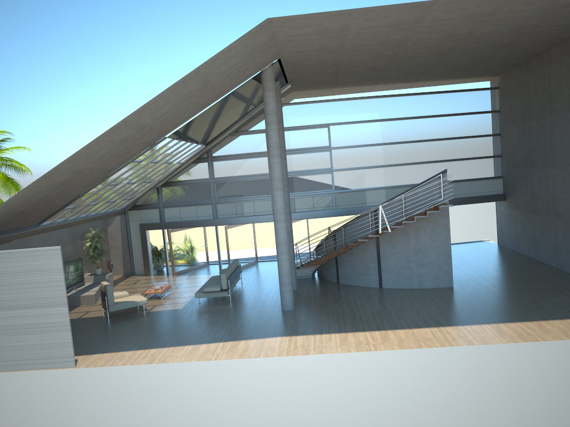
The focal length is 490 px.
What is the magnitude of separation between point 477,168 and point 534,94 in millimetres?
4253

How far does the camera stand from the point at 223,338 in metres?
12.2

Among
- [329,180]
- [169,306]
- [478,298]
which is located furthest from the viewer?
[329,180]

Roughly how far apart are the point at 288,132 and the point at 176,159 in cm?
482

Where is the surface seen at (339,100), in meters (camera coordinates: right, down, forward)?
(2.19, -4.56, 19.88)

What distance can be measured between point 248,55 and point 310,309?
279 inches

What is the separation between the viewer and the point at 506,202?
20.5 m

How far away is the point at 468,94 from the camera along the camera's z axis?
67.1 feet

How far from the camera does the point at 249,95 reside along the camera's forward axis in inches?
607

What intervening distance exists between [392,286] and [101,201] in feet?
32.9

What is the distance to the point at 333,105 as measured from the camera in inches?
787

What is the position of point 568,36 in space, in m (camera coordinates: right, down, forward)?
(8.13, -5.06, 14.14)

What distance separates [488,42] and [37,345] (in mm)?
14056

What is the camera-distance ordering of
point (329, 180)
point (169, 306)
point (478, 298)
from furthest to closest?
1. point (329, 180)
2. point (169, 306)
3. point (478, 298)

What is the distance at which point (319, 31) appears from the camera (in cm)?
1137

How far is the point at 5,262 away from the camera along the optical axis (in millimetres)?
10968

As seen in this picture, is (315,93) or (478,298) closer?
(478,298)

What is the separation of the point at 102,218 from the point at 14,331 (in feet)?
28.9

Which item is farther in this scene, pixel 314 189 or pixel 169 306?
pixel 314 189

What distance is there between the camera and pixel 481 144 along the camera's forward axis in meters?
20.6

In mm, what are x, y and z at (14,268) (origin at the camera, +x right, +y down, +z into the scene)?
(-6017, 1231, 10968)

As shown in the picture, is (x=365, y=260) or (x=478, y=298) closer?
(x=478, y=298)

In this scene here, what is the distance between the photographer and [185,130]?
14.7 metres
